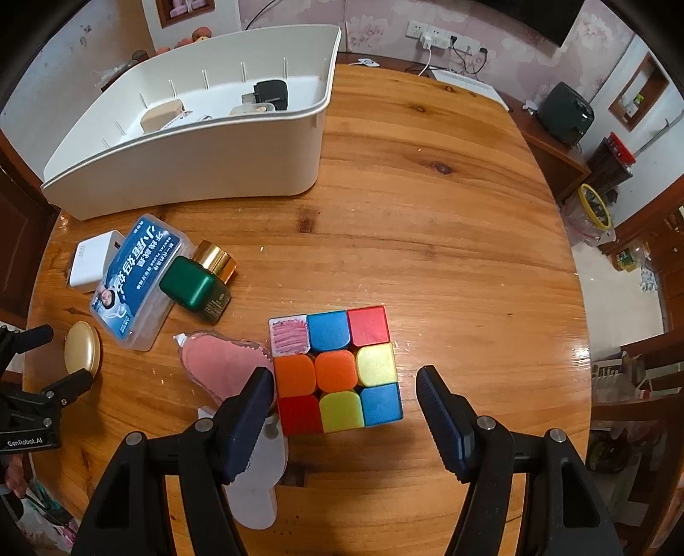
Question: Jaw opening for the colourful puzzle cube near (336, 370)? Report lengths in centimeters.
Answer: Around 5.1 centimeters, I'd say.

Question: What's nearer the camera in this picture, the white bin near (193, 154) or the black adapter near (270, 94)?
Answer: The white bin is closer.

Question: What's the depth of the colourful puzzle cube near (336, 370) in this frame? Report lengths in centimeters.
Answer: That's 10.8 centimeters.

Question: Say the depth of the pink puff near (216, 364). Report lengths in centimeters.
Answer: Estimated at 13.7 centimeters.

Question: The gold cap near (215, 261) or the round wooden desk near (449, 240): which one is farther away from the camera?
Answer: The round wooden desk, by depth.

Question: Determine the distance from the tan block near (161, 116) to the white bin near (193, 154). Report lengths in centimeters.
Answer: My estimate is 18.5 centimeters.

